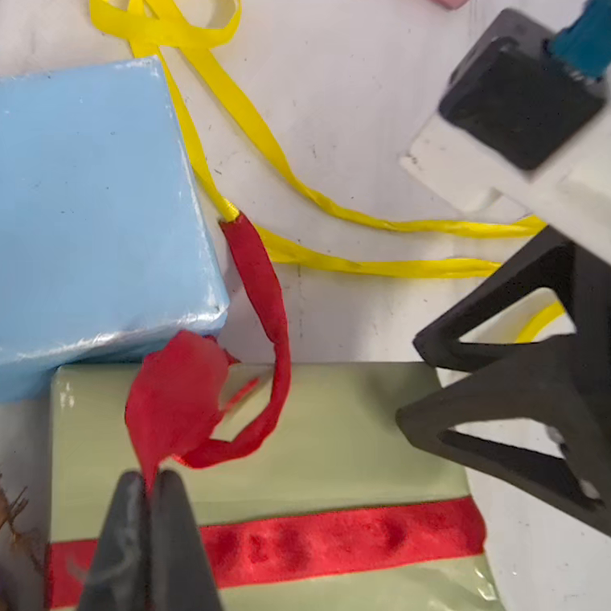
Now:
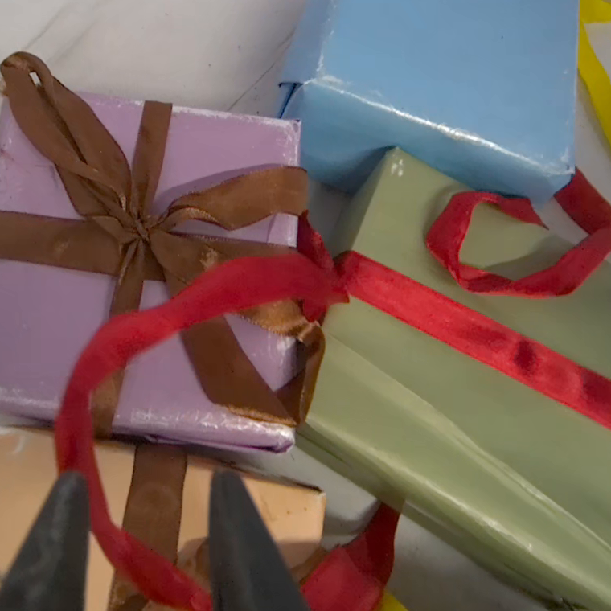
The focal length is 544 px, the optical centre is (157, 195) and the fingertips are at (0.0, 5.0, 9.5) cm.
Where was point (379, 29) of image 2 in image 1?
out of view
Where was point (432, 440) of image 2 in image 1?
out of view
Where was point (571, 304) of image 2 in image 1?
[277, 443]
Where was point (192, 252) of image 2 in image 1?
out of view
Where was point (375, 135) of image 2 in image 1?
[29, 370]
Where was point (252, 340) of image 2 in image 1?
out of view
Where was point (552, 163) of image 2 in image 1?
[203, 312]
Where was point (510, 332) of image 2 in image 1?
[234, 526]
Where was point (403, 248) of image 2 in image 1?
[101, 497]
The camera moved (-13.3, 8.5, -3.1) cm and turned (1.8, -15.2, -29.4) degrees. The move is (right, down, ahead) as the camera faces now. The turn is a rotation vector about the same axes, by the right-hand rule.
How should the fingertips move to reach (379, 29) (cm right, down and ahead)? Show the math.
Match in image 1: out of view, so can't triangulate
Estimated depth ≈ 27.5 cm
Right of the camera ≈ 11.3 cm
Down from the camera ≈ -7.9 cm
From the fingertips = (right, down, depth) - fingertips = (11.3, -7.9, 27.5) - (0.0, 5.0, 9.5) = (11.3, -12.9, 18.0) cm
If I closed now, would that point be between the fingertips? no
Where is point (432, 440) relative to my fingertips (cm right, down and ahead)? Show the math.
Match in image 1: out of view, so can't triangulate
Estimated depth ≈ 21.0 cm
Right of the camera ≈ 10.6 cm
Down from the camera ≈ 8.9 cm
From the fingertips = (right, down, depth) - fingertips = (10.6, 8.9, 21.0) - (0.0, 5.0, 9.5) = (10.6, 3.9, 11.5) cm
If I closed now, would that point be between the fingertips? no
